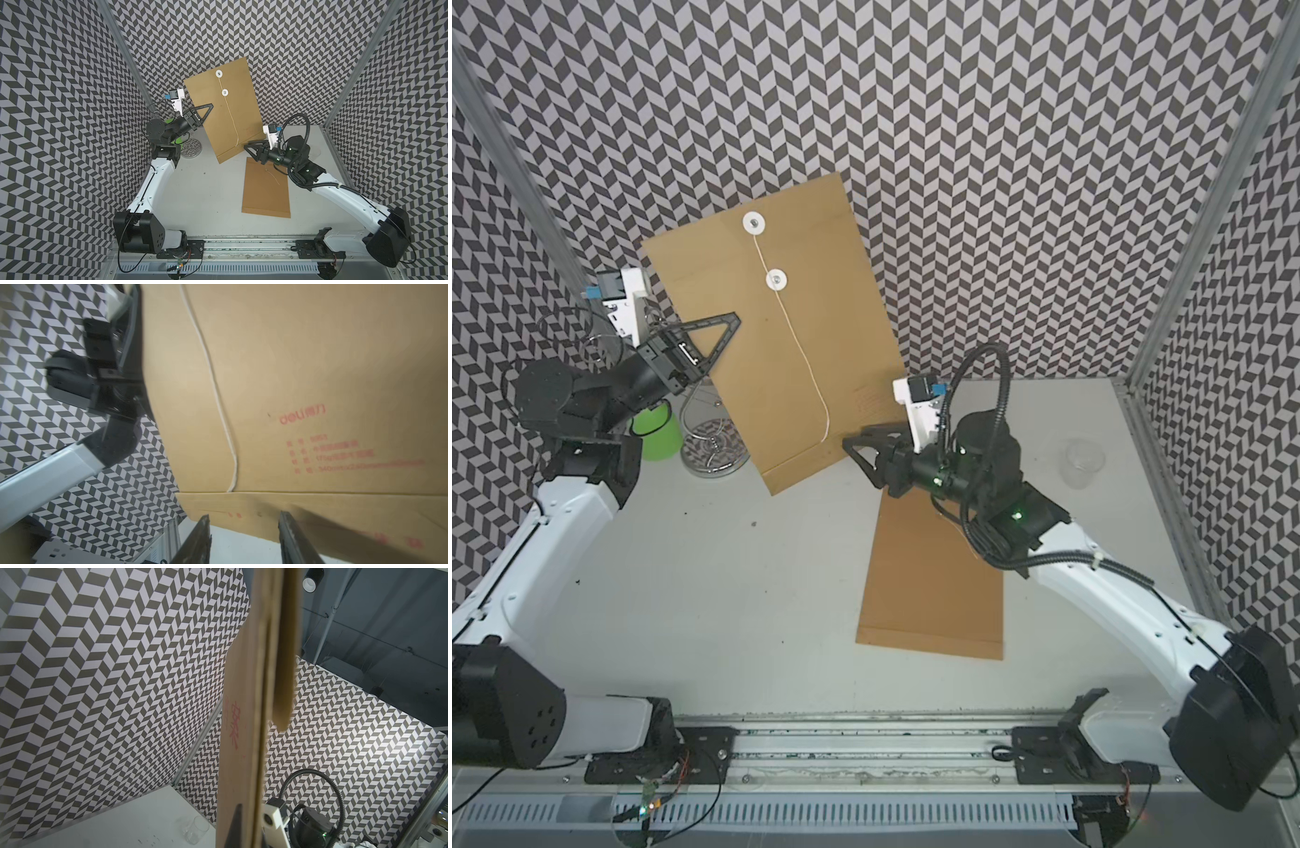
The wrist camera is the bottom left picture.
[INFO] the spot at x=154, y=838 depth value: 0.571 m
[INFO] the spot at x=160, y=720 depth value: 0.582 m
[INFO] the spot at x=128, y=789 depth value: 0.620 m
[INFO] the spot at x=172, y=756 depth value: 0.771 m
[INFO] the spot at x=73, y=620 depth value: 0.280 m
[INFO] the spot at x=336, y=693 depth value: 0.739 m
